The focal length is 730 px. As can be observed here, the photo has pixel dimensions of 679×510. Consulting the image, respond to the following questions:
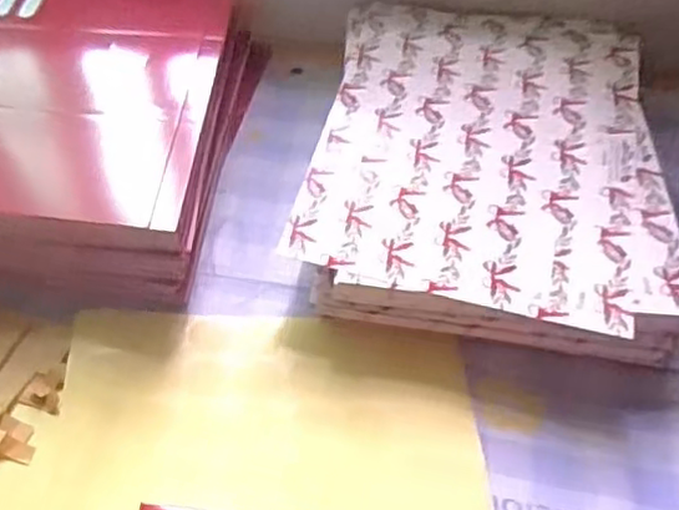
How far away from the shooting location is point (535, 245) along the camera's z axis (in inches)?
16.91

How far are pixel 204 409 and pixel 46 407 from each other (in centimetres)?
8.6

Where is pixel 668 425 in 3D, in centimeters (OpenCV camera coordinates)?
(15.6, 8.7, 41.0)

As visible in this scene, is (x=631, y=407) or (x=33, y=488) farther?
(x=631, y=407)

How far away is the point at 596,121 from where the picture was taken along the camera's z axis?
0.501 metres

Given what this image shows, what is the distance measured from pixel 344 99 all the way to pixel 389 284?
0.504 feet

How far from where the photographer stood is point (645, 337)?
0.419 meters

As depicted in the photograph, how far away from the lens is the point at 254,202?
1.579ft

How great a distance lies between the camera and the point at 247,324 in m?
0.419

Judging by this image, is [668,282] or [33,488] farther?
[668,282]

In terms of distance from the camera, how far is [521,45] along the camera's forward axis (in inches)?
21.73

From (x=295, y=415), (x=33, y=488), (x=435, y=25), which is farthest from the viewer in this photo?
(x=435, y=25)

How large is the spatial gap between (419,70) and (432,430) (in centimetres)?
24.9

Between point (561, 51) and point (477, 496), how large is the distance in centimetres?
31.3

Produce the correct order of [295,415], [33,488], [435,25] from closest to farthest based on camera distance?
[33,488]
[295,415]
[435,25]

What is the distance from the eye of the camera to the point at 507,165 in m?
0.470

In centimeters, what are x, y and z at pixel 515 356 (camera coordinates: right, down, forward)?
(8.9, 5.6, 42.4)

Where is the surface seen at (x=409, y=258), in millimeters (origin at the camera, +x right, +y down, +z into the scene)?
(33, 3, 411)

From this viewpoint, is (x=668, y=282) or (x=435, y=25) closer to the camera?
(x=668, y=282)

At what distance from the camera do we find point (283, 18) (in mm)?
597

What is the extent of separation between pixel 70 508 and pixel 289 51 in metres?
0.399

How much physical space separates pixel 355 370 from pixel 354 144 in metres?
0.143

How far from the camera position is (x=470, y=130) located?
0.489 meters
